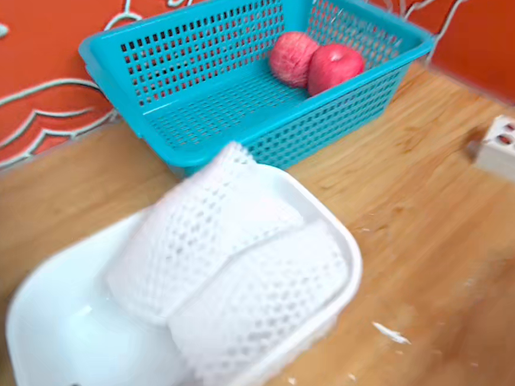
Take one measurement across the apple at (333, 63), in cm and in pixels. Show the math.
Physical span ≈ 6.8 cm
Edges: (308, 76), (358, 52)
Apparent span = sqrt((358 - 308)^2 + (76 - 52)^2) = 55 px
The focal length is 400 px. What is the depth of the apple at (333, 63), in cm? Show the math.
Distance = focal length * physical span / apparent span = 400 * 6.8 / 55 = 49.5 cm
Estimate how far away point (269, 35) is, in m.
0.612
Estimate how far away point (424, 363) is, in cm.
31.7
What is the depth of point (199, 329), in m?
0.275
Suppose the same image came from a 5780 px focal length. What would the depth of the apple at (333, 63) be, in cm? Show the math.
Distance = focal length * physical span / apparent span = 5780 * 6.8 / 55 = 714.6 cm
